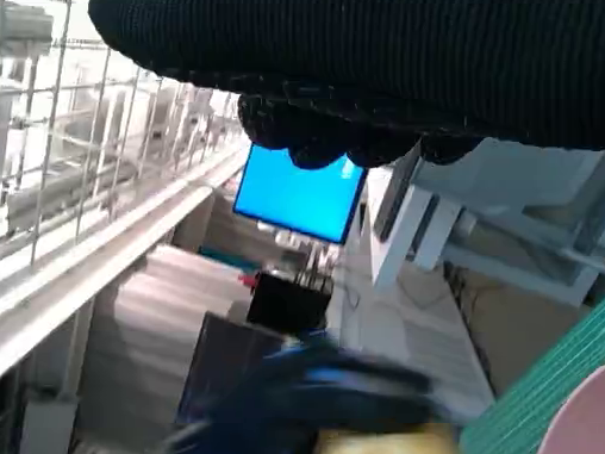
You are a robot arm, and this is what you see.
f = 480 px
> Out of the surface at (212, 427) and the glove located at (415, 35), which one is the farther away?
surface at (212, 427)
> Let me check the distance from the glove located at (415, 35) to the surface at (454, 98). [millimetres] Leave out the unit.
10
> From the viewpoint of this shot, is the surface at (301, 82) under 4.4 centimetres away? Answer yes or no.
no
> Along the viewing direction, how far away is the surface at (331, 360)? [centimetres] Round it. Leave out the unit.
18
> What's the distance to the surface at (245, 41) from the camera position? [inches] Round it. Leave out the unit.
3
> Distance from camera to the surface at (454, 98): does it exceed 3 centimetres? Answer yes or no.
yes
